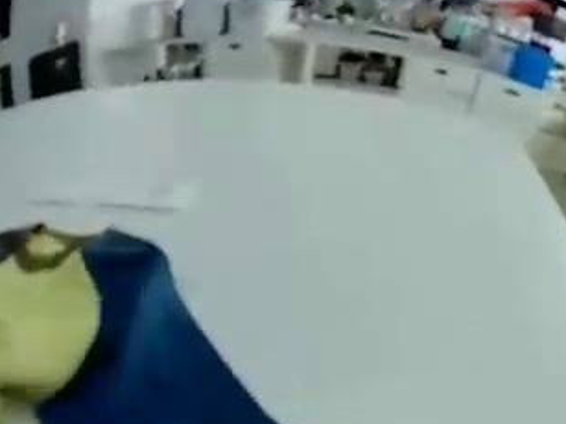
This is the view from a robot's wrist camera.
[request] How far from the camera would you say pixel (504, 225) is?
[1] 11.4 cm [2] 21.2 cm [3] 39.4 cm
[reply] [3]
[request] How far from the camera would you say pixel (423, 177) is?
[1] 17.7 cm [2] 47.9 cm [3] 10.7 cm [4] 29.1 cm
[reply] [2]
[request] How far from the camera would you say pixel (389, 181) is?
[1] 46.0 cm [2] 428.5 cm [3] 203.7 cm [4] 96.8 cm
[reply] [1]
[request] How far from the camera would you say pixel (113, 161) is?
[1] 28.0 cm [2] 52.8 cm
[reply] [2]
[request] How far from the camera would you say pixel (452, 251) is?
[1] 14.4 cm [2] 22.3 cm [3] 9.3 cm [4] 34.4 cm
[reply] [4]
[request] How far from the camera would you say pixel (380, 242) is?
[1] 71.9 cm [2] 34.9 cm
[reply] [2]
[request] What distance is pixel (402, 227) from the camera at?
[1] 74.1 cm [2] 37.4 cm
[reply] [2]
